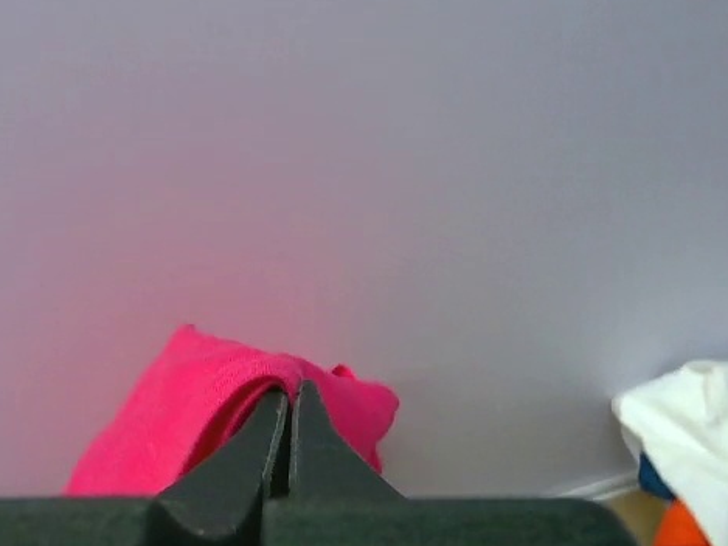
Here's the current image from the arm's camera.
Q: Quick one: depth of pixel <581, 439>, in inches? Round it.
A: 27 in
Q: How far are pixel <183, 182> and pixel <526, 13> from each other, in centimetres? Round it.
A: 28 cm
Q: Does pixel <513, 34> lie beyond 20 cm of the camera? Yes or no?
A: yes
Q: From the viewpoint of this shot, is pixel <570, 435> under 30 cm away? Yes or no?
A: no
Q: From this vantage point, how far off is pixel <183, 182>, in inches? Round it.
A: 19 in
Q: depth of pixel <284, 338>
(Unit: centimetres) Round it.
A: 57 cm
